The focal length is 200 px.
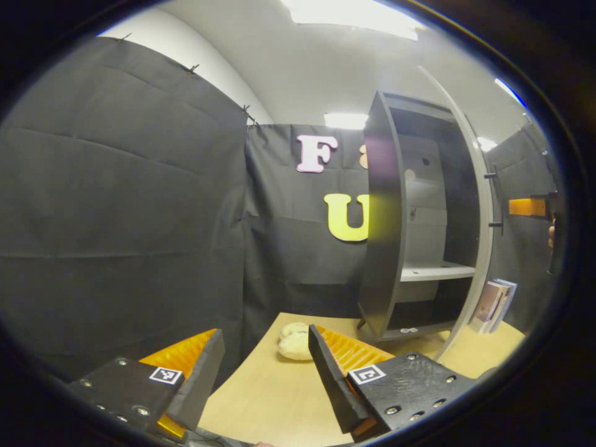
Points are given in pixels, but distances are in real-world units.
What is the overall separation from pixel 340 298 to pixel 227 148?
37.3 cm

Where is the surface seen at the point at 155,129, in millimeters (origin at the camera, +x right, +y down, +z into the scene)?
(-175, -142, 179)

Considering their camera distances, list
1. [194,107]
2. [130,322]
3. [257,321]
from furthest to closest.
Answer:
[257,321], [194,107], [130,322]

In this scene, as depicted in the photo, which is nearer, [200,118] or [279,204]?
[200,118]

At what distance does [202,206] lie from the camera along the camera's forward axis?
0.868ft

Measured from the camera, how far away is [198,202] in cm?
25.8

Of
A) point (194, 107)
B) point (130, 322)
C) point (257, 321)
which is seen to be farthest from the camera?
point (257, 321)

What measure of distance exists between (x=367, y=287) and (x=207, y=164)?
29.8 centimetres

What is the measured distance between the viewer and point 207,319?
25.2 centimetres

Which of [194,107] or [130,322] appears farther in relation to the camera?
[194,107]

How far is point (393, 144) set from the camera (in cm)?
14.2

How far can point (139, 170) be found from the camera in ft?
0.548

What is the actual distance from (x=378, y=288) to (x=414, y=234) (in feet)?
0.308

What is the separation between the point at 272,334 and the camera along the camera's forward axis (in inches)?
7.62

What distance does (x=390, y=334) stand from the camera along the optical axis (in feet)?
0.441

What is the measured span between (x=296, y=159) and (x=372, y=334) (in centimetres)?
36.2

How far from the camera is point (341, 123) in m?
0.957

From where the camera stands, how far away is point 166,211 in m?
0.208

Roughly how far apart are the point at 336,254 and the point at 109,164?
0.363m

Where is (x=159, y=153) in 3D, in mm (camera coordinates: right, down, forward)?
(-170, -105, 192)

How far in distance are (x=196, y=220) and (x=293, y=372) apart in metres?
0.246

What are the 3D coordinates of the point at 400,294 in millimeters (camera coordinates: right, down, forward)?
(128, 94, 205)

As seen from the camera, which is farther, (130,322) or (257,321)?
(257,321)
